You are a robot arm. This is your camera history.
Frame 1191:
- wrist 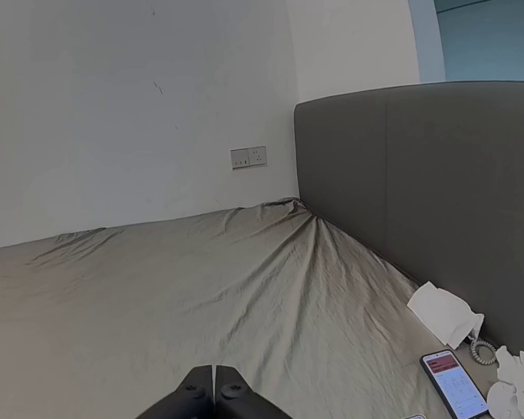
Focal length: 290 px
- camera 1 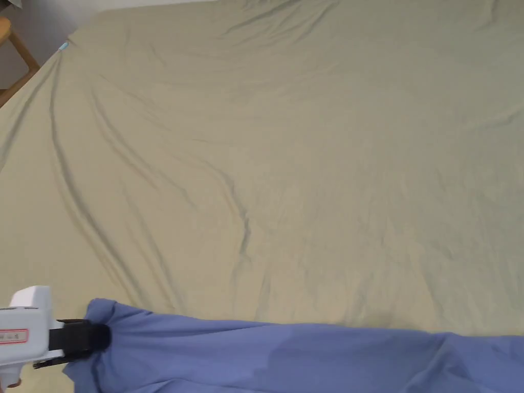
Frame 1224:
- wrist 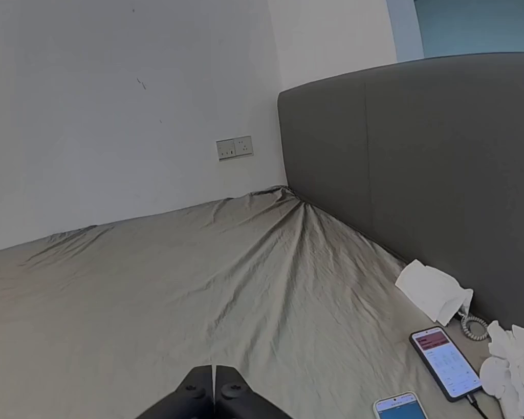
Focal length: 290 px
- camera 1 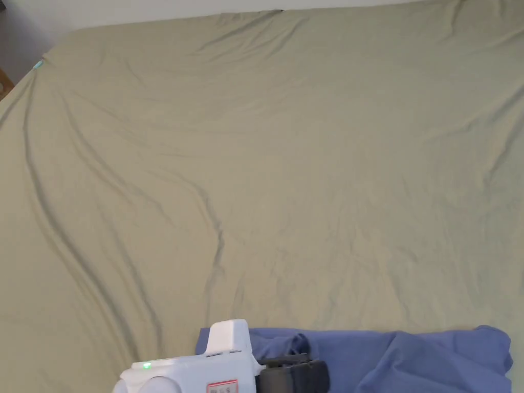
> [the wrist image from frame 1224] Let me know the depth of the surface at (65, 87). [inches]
43.8
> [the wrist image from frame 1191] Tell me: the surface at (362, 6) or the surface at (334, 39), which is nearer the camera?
surface at (362, 6)
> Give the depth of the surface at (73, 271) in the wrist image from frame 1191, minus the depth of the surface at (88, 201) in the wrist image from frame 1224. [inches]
-15.9
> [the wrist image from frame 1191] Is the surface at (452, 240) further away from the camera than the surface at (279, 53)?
nope
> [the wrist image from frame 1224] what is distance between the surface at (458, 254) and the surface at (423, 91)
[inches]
13.3
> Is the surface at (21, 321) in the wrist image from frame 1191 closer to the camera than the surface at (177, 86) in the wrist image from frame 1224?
yep
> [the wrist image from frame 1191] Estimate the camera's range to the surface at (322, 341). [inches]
21.4
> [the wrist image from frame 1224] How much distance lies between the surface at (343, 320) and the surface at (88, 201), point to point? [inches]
51.4
